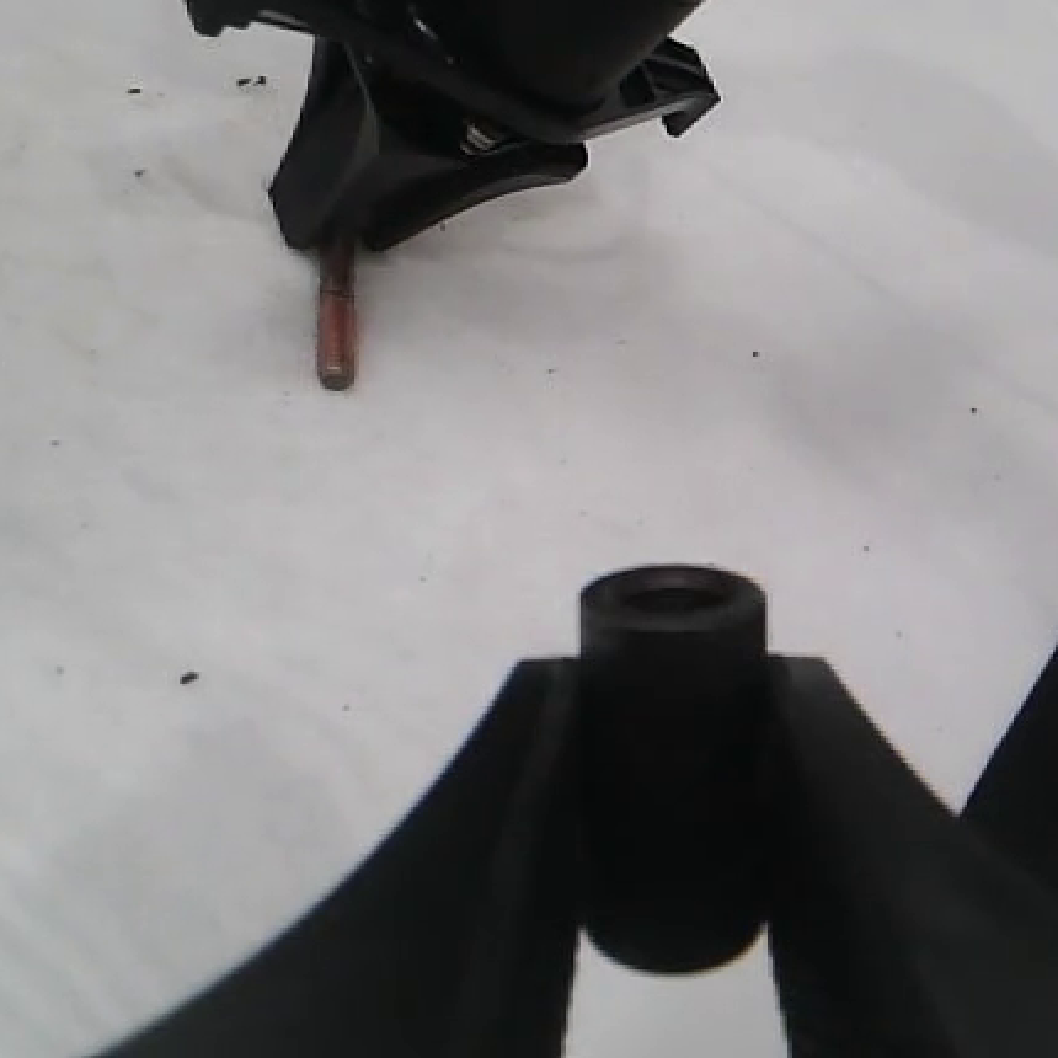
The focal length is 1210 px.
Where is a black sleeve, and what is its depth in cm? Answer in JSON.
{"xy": [672, 771], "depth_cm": 10.3}
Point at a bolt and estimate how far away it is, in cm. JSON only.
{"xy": [338, 335], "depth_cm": 31.2}
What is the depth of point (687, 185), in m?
0.451
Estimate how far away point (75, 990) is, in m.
0.196
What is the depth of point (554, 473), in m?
0.319
